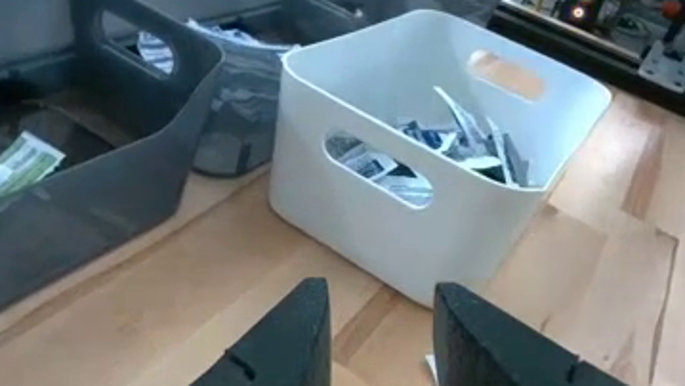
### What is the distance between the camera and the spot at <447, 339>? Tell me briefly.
Looks like 0.095 meters.

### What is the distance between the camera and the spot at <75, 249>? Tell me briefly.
Looks like 0.266 meters.

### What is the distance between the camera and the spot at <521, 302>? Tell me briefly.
Looks like 0.334 meters.

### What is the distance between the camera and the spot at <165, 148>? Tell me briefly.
Looks like 0.282 meters.

